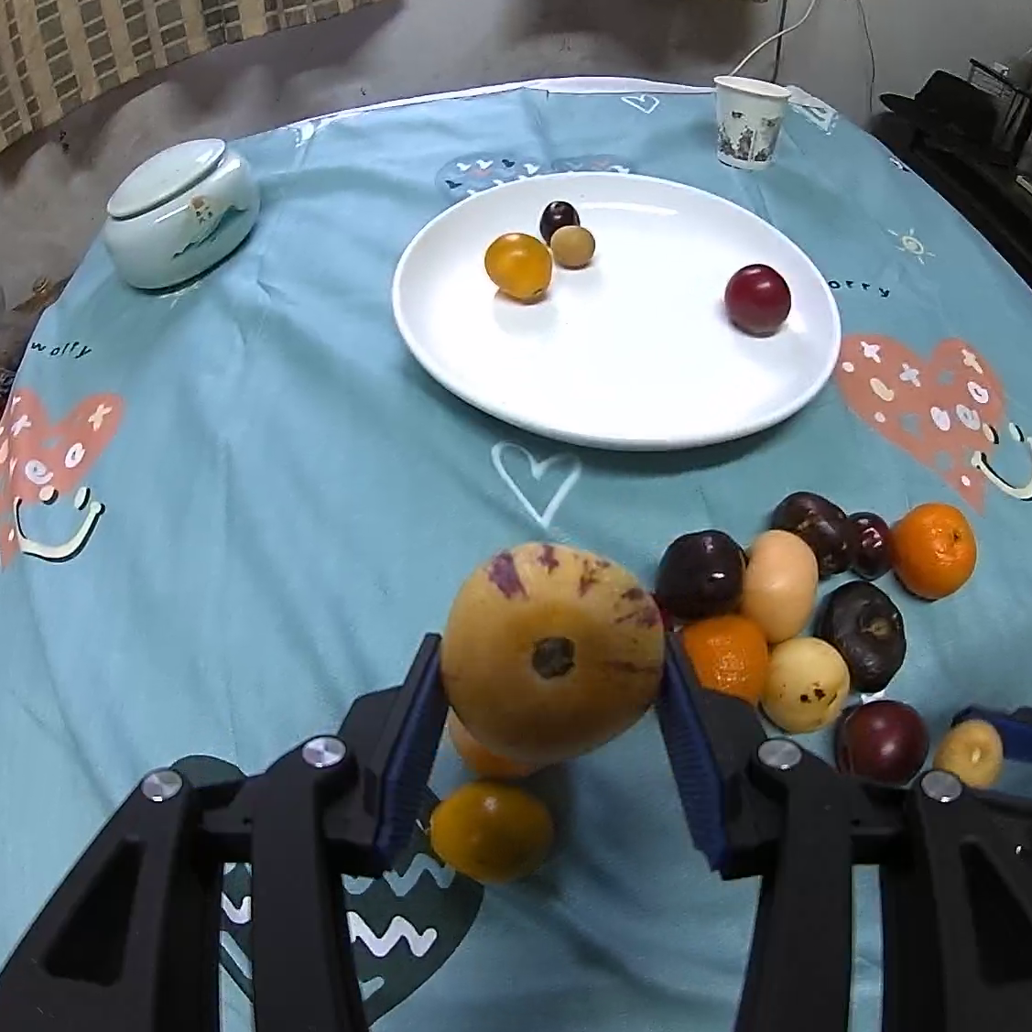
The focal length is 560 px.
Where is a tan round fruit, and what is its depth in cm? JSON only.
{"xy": [551, 634], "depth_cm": 9.9}
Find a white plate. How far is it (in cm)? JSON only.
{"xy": [628, 357], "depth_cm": 29.6}
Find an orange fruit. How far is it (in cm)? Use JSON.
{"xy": [933, 543], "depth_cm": 21.3}
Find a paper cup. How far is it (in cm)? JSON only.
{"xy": [750, 104], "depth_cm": 37.5}
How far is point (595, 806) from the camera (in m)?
0.189
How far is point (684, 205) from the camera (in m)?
0.352
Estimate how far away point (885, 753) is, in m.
0.168
